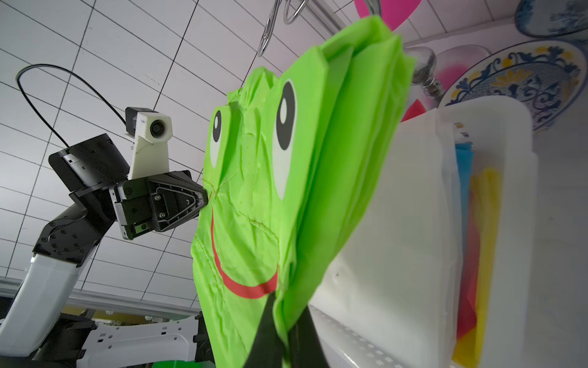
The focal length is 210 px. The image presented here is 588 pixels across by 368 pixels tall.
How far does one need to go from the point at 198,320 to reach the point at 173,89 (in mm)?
521

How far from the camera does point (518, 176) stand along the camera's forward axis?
166 millimetres

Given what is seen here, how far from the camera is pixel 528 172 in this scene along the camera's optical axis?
162mm

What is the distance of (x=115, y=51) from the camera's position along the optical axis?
0.477 metres

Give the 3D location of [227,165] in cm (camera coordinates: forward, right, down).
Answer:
(19.7, -5.7, -1.7)

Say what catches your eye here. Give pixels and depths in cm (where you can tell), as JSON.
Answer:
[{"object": "raincoat", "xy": [270, 207]}, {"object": "basket", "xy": [515, 133], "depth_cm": 17.5}]

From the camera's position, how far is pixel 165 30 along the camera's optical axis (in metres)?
0.494

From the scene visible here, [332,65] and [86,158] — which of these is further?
[86,158]

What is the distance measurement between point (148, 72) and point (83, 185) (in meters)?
0.385

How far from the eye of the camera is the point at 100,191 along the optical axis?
25.1 cm

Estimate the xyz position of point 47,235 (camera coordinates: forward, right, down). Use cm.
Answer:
(25.5, -29.9, 5.9)

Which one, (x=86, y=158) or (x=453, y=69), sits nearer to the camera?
(x=86, y=158)

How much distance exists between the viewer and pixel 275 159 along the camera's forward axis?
0.102 m

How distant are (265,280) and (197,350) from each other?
0.406 meters

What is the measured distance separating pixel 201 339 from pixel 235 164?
1.307 ft

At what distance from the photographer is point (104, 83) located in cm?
48.9

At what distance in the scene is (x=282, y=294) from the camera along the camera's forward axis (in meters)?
0.074

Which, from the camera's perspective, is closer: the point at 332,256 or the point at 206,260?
the point at 332,256
